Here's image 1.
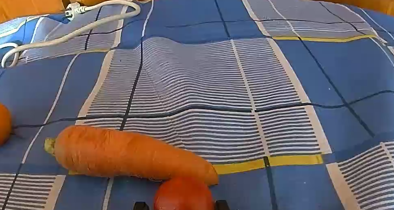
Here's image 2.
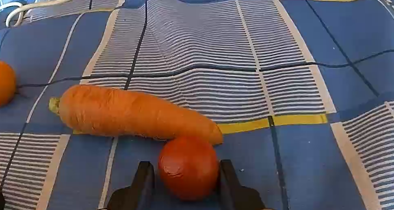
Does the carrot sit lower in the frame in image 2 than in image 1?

no

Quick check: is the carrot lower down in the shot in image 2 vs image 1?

no

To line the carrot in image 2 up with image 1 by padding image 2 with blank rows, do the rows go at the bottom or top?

top

